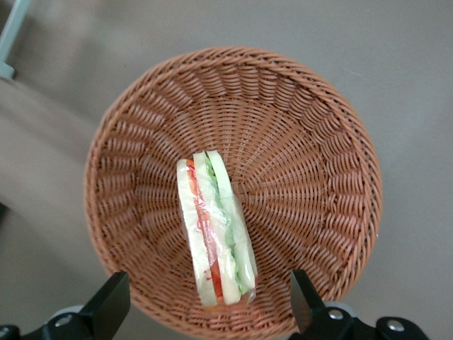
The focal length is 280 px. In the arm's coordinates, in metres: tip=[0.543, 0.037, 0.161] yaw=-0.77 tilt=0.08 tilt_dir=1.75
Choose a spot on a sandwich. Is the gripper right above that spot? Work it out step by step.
Sandwich: pixel (216, 227)
Where the gripper would land: (219, 226)
Gap right in the picture ≈ -0.003 m
Gap up in the picture ≈ 0.000 m
Picture right, in the arm's axes = (cos(yaw), sin(yaw)) = (cos(-0.77), sin(-0.77)) = (0.718, -0.696)
Picture up, in the arm's axes = (-sin(yaw), cos(yaw)) = (0.696, 0.718)
Move = gap right × picture right + gap up × picture up = -0.003 × (0.718, -0.696) + 0.000 × (0.696, 0.718) = (-0.002, 0.002) m
New position = tip + move = (0.543, 0.037) + (-0.002, 0.002) = (0.541, 0.039) m
Distance to move = √((-0.002)² + 0.002²) = 0.003 m
Lined up (within 0.02 m)? 0.003 < 0.02, so yes
